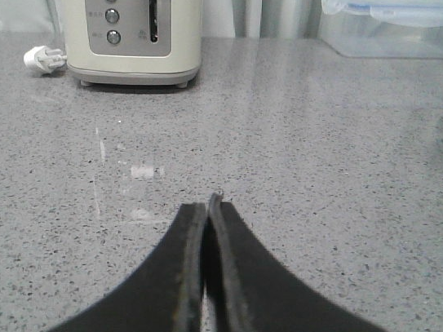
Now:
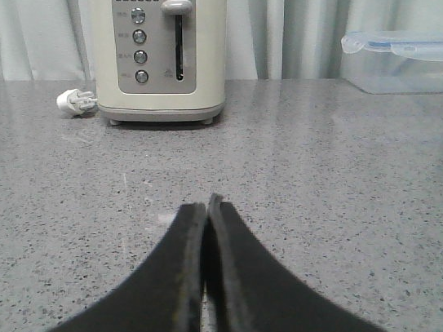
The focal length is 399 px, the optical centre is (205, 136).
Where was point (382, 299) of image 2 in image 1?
[343, 274]
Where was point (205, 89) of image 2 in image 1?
[180, 52]
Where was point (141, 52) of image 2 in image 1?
[113, 11]
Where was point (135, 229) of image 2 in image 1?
[106, 202]
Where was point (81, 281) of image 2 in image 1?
[52, 256]
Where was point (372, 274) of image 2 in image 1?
[335, 248]
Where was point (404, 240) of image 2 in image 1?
[367, 214]
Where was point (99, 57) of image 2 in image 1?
[67, 14]
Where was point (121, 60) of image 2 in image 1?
[92, 19]
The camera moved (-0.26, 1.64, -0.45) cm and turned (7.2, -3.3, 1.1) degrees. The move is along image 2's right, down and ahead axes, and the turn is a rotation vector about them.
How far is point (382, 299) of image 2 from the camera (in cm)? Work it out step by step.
Same point in image 1: (343, 274)
Lens distortion: small
Without the rotation = (343, 274) rotated by (-7.2, 3.3, -1.1) degrees = (381, 334)
Disparity in y = 334 - 299 = 35 px
Pixels from centre = 334 - 136 = 198 px
Depth = (focal length × move down - pixels from centre × move ahead) / disparity = (399 × 1.64 - 198 × (-0.45)) / 35 = (654.36 - (-89.1)) / 35 = 743.46 / 35 = 21.2 cm
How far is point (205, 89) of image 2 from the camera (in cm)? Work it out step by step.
Same point in image 1: (180, 52)
Lens distortion: small
Without the rotation = (180, 52) rotated by (-7.2, 3.3, -1.1) degrees = (202, 104)
Disparity in y = 104 - 89 = 15 px
Pixels from centre = 104 - 136 = -32 px
Depth = (focal length × move down - pixels from centre × move ahead) / disparity = (399 × 1.64 - (-32) × (-0.45)) / 15 = (654.36 - 14.4) / 15 = 639.96 / 15 = 42.7 cm
